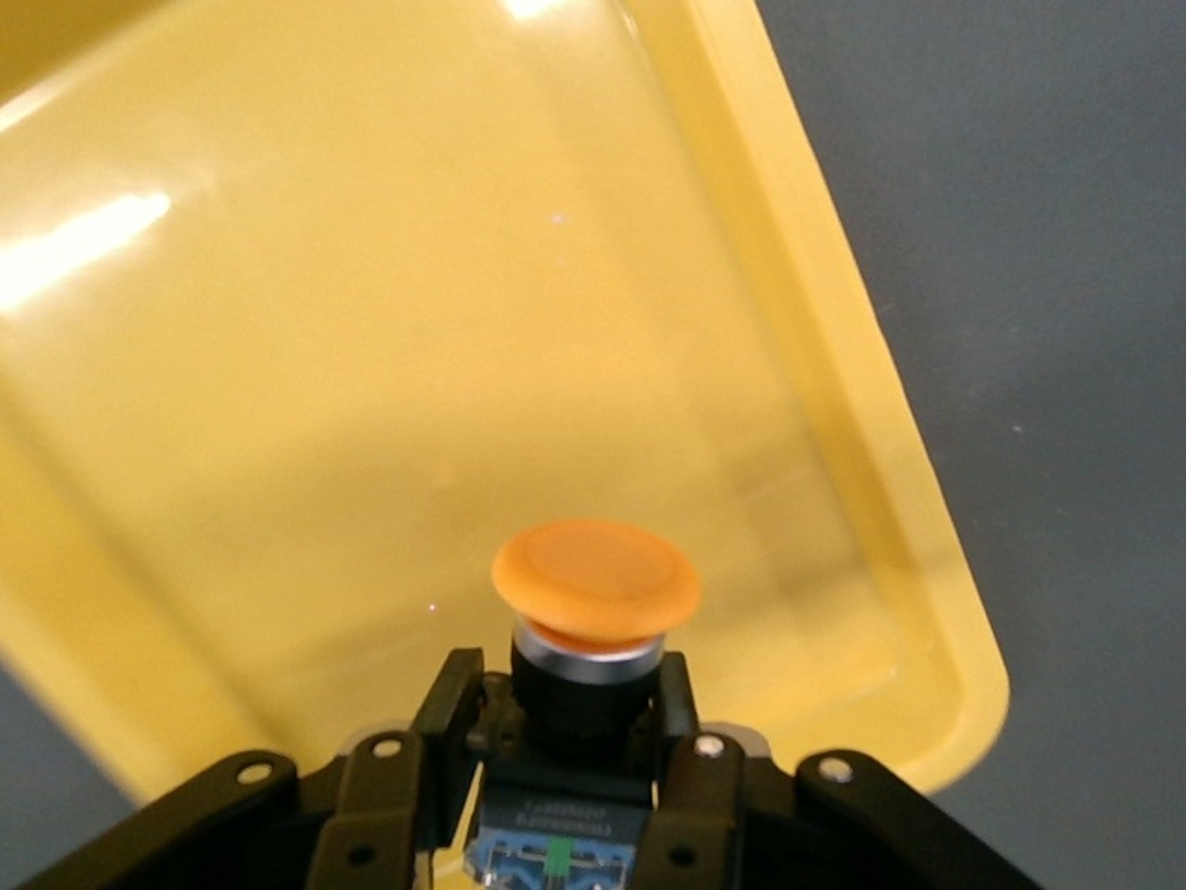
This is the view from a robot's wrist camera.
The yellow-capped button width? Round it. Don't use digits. Four centimetres
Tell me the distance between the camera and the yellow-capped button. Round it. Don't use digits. Fourteen centimetres
